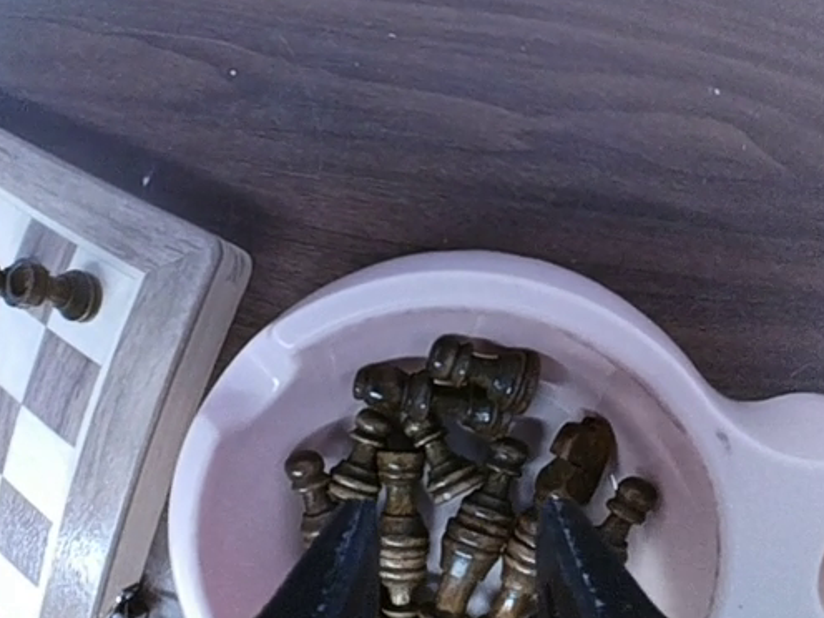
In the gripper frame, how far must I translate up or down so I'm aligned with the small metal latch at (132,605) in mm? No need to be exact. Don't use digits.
Ninety-four millimetres down
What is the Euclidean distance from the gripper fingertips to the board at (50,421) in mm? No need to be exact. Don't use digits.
One hundred forty-six millimetres
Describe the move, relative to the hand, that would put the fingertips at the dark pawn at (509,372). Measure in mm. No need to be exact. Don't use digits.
Thirteen millimetres right; zero millimetres up; forty-six millimetres forward
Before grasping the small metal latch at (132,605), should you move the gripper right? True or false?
False
